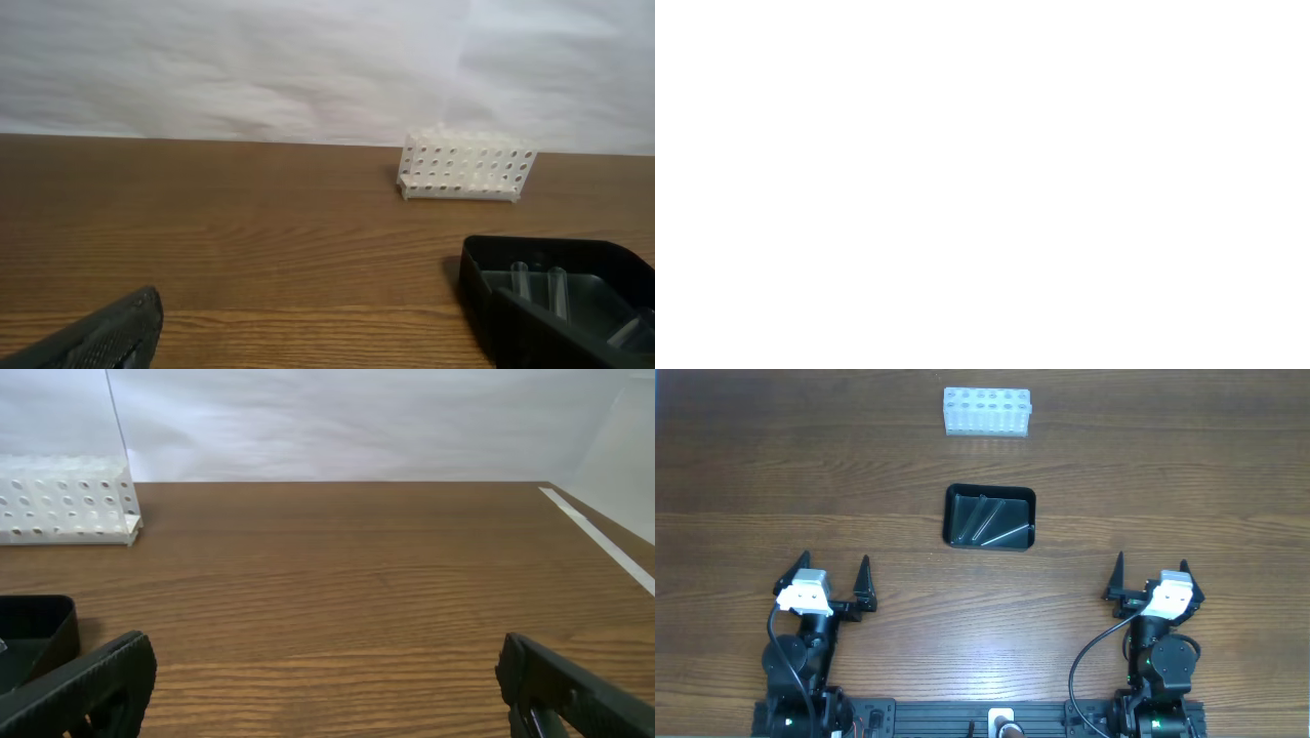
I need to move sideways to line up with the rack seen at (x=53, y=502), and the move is 31.4 cm to the left.
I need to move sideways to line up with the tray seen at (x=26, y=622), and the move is 26.6 cm to the left.
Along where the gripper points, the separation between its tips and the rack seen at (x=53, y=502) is 29.8 cm.
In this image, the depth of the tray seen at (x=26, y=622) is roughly 31.2 cm.
